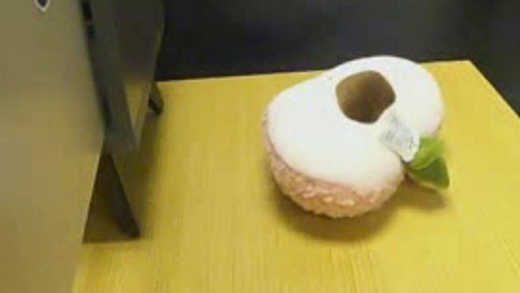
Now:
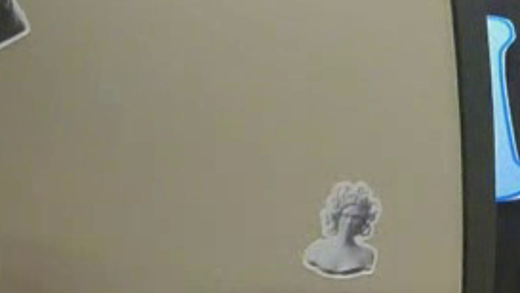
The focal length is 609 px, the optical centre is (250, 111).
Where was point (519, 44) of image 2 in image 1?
out of view
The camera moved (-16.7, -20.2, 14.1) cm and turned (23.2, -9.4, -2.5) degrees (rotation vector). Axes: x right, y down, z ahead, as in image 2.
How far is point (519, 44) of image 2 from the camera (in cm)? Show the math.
Same point in image 1: out of view, so can't triangulate
Depth ~ 78.7 cm
